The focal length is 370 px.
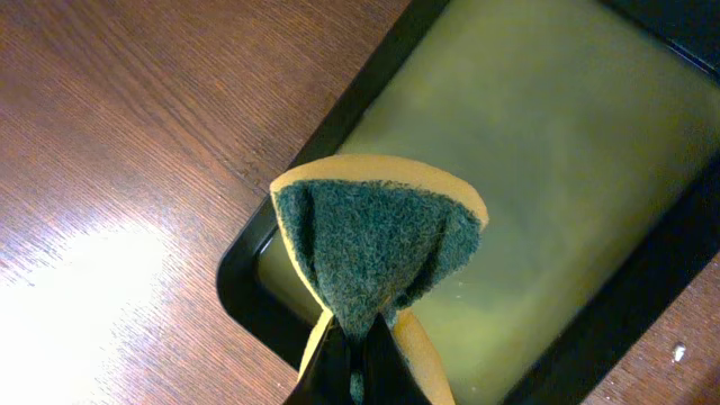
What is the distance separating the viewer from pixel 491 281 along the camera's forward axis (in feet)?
0.721

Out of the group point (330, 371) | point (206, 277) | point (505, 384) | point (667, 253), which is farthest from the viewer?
point (206, 277)

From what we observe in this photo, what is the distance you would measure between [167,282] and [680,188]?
12.76 inches

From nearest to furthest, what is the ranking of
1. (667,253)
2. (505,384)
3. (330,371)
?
(330,371) → (667,253) → (505,384)

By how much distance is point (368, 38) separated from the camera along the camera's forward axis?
23.0 cm

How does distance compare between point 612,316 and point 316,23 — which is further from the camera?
point 316,23

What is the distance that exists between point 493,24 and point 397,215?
184mm

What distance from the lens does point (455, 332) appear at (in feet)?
0.731

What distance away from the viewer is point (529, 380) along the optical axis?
0.214 meters

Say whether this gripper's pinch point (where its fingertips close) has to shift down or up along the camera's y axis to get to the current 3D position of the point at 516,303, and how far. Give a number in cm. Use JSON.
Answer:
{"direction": "down", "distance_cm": 2.6}

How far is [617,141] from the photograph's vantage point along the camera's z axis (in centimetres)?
21.0

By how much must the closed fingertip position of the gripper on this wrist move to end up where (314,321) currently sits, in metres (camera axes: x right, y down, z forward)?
(-0.029, 0.041, 0.137)

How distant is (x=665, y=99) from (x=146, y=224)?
1.089 ft

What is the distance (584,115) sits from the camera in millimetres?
212

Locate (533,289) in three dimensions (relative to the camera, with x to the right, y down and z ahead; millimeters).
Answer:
(103, 51, 217)

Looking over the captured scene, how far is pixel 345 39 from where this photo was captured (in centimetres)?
23.1

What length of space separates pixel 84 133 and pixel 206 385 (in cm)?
19.4

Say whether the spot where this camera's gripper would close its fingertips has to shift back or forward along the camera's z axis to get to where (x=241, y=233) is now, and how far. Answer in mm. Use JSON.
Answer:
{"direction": "forward", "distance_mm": 100}

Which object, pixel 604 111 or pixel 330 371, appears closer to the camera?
pixel 330 371

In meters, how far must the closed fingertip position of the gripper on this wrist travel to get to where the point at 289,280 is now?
0.146

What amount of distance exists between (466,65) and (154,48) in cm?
20.7

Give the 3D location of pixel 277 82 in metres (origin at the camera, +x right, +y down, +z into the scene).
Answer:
(-0.054, -0.079, 0.237)

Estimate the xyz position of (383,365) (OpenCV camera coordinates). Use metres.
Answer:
(0.004, 0.030, 0.067)

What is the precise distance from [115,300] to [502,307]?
0.259m

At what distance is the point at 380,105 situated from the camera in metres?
0.225

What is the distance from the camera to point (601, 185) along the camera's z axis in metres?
0.212

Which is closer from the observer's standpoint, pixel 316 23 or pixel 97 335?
pixel 316 23
